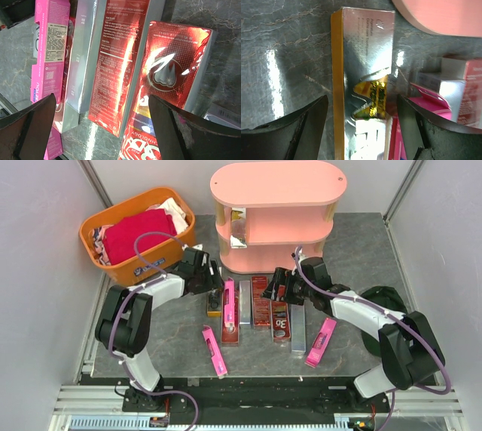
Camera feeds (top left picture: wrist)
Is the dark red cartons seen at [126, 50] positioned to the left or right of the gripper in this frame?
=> I'd say right.
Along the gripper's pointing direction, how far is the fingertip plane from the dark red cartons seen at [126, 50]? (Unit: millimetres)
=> Approximately 62 millimetres.
